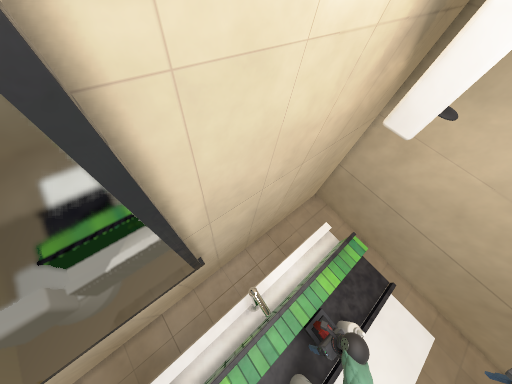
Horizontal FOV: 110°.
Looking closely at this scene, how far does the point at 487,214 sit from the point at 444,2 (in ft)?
4.205

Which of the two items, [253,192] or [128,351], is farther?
[128,351]

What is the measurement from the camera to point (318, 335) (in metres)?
0.843

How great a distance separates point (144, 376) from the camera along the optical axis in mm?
1341

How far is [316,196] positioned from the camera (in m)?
2.372

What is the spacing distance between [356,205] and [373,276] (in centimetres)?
104.9

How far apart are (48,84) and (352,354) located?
3.032 ft

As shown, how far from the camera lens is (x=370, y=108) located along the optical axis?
3.581ft

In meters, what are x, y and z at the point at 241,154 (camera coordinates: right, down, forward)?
(-0.043, -0.112, 0.537)

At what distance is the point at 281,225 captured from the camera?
6.887ft

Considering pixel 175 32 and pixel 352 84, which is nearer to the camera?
pixel 175 32

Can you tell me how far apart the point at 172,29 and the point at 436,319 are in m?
2.863

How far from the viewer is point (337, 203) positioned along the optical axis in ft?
7.134

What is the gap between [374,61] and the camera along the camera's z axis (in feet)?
2.170

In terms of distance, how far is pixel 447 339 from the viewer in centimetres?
171.3

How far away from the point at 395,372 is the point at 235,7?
4.988 feet

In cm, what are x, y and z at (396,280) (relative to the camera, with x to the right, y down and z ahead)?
(151.0, 95.1, 193.9)

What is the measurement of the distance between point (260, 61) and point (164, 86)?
188 mm

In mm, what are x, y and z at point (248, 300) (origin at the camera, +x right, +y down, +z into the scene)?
(-39, 567, 942)

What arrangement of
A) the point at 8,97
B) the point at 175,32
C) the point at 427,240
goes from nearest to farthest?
the point at 8,97 → the point at 175,32 → the point at 427,240

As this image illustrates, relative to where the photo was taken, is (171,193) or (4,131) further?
(171,193)

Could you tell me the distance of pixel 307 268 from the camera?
3.646 feet

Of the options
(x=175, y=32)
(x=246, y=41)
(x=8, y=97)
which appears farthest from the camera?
(x=246, y=41)
